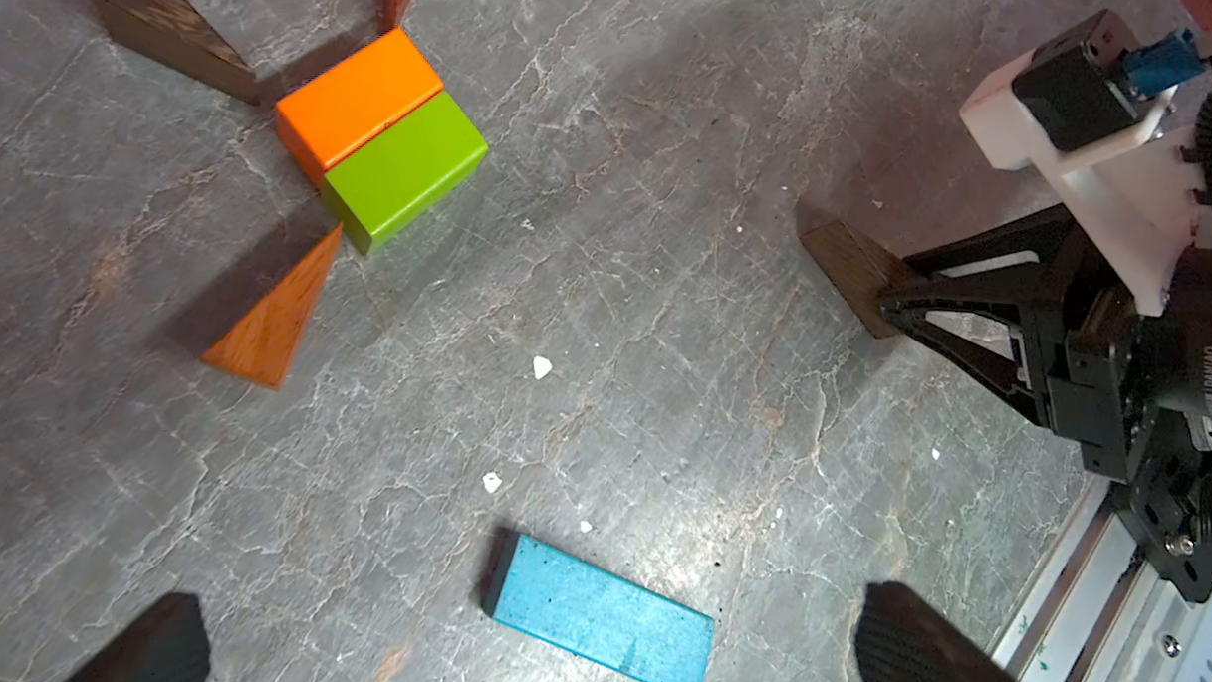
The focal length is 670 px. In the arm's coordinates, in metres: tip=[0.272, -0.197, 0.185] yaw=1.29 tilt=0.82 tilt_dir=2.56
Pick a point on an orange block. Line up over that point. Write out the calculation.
Orange block: pixel (359, 99)
Where the gripper would land: (390, 524)
Gap right in the image ≈ -0.026 m
Gap up in the image ≈ 0.147 m
Image right, in the arm's axes = (cos(yaw), sin(yaw)) = (cos(1.29), sin(1.29)) = (0.277, 0.961)
Image up, in the arm's axes = (-sin(yaw), cos(yaw)) = (-0.961, 0.277)
Move = gap right × image right + gap up × image up = -0.026 × (0.277, 0.961) + 0.147 × (-0.961, 0.277) = (-0.148, 0.016) m
Target = tip + move = (0.272, -0.197) + (-0.148, 0.016) = (0.124, -0.181) m
Length of the move = √((-0.148)² + 0.016²) = 0.149 m
Lined up to begin with (within 0.02 m)? 0.149 ≥ 0.02, so no
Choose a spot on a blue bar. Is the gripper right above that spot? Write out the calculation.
Blue bar: pixel (599, 616)
Where the gripper would land: (390, 524)
Gap right in the image ≈ 0.079 m
Gap up in the image ≈ -0.032 m
Image right, in the arm's axes = (cos(yaw), sin(yaw)) = (cos(1.29), sin(1.29)) = (0.277, 0.961)
Image up, in the arm's axes = (-sin(yaw), cos(yaw)) = (-0.961, 0.277)
Move = gap right × image right + gap up × image up = 0.079 × (0.277, 0.961) + (-0.032) × (-0.961, 0.277) = (0.053, 0.067) m
Target = tip + move = (0.272, -0.197) + (0.053, 0.067) = (0.325, -0.130) m
Length of the move = √(0.053² + 0.067²) = 0.085 m
Lined up (within 0.02 m)? 0.085 ≥ 0.02, so no
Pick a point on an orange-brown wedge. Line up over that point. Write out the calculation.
Orange-brown wedge: pixel (272, 318)
Where the gripper would land: (390, 524)
Gap right in the image ≈ -0.048 m
Gap up in the image ≈ 0.065 m
Image right, in the arm's axes = (cos(yaw), sin(yaw)) = (cos(1.29), sin(1.29)) = (0.277, 0.961)
Image up, in the arm's axes = (-sin(yaw), cos(yaw)) = (-0.961, 0.277)
Move = gap right × image right + gap up × image up = -0.048 × (0.277, 0.961) + 0.065 × (-0.961, 0.277) = (-0.076, -0.028) m
Target = tip + move = (0.272, -0.197) + (-0.076, -0.028) = (0.196, -0.225) m
Length of the move = √((-0.076)² + (-0.028)²) = 0.081 m
Lined up to begin with (within 0.02 m)? 0.081 ≥ 0.02, so no
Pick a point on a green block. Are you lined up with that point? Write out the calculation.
Green block: pixel (401, 161)
Where the gripper would land: (390, 524)
Gap right in the image ≈ -0.007 m
Gap up in the image ≈ 0.125 m
Image right, in the arm's axes = (cos(yaw), sin(yaw)) = (cos(1.29), sin(1.29)) = (0.277, 0.961)
Image up, in the arm's axes = (-sin(yaw), cos(yaw)) = (-0.961, 0.277)
Move = gap right × image right + gap up × image up = -0.007 × (0.277, 0.961) + 0.125 × (-0.961, 0.277) = (-0.122, 0.028) m
Target = tip + move = (0.272, -0.197) + (-0.122, 0.028) = (0.150, -0.169) m
Length of the move = √((-0.122)² + 0.028²) = 0.125 m
Lined up (within 0.02 m)? 0.125 ≥ 0.02, so no
